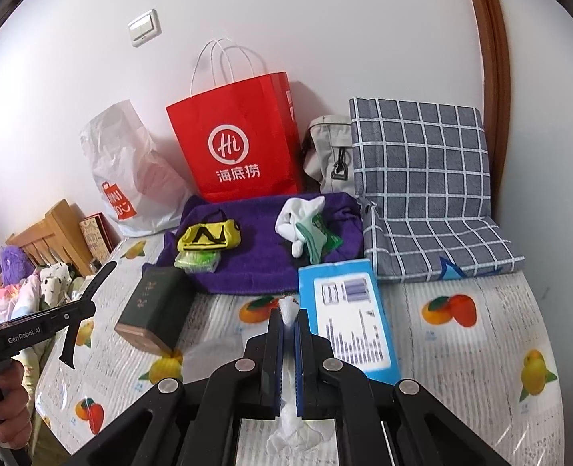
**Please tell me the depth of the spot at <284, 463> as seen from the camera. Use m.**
The spot at <284, 463> sits about 0.162m away.

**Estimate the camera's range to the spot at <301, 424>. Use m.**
I'd say 0.107m.

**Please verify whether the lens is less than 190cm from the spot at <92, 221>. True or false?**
true

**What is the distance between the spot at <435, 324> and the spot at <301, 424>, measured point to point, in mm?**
approx 227mm

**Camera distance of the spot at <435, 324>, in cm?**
Estimated at 24.9cm.

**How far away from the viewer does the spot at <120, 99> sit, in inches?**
19.6in.

